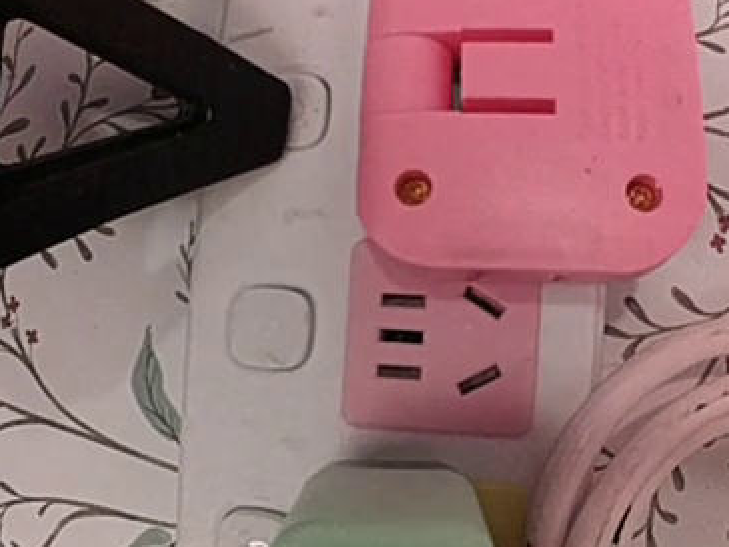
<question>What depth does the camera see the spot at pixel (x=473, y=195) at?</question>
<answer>4.1 in</answer>
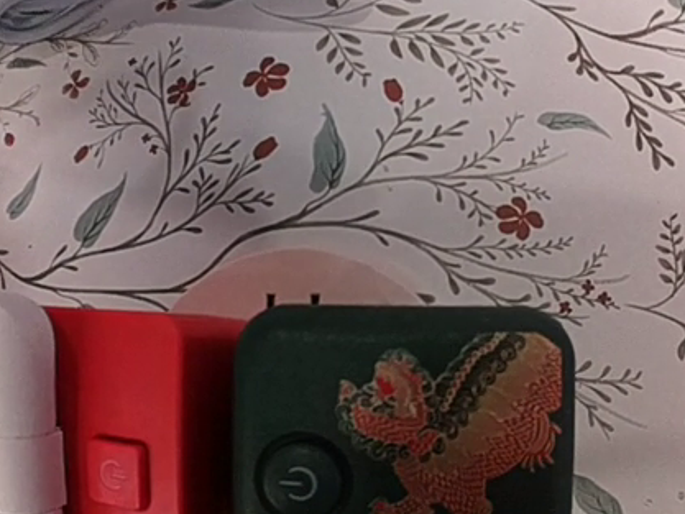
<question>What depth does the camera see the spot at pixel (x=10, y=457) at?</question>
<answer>3.1 in</answer>
